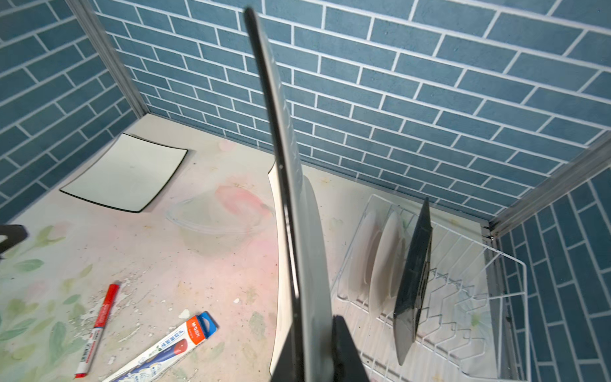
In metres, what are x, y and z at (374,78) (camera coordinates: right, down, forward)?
(0.150, -0.226, 0.485)

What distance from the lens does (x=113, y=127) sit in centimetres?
76.8

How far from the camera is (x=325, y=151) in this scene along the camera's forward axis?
682 millimetres

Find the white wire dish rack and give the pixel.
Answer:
(474, 267)

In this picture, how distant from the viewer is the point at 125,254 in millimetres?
528

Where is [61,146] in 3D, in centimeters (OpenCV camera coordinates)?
(-67.2, -11.4, 66.0)

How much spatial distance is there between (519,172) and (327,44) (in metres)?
0.522

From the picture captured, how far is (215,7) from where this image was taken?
511mm

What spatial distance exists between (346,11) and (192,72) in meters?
0.457

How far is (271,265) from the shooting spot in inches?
20.71

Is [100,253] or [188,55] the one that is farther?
[188,55]

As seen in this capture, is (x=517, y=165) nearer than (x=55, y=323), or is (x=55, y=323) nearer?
(x=55, y=323)

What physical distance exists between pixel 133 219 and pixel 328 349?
670mm

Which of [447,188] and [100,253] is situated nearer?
[100,253]

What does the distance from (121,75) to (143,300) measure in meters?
0.651

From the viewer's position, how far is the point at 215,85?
659mm

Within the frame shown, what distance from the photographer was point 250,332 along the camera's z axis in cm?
44.6

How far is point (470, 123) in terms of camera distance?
0.476 meters
